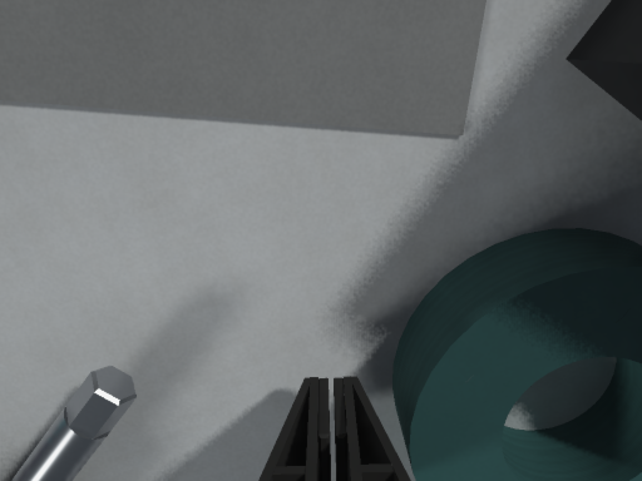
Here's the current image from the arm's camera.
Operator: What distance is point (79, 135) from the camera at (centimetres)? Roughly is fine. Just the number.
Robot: 9
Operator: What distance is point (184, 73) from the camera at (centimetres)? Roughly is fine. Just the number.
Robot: 9
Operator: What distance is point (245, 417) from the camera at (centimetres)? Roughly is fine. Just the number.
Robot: 12
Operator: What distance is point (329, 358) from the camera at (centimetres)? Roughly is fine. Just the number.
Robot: 11
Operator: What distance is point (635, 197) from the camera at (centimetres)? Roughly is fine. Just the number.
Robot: 10
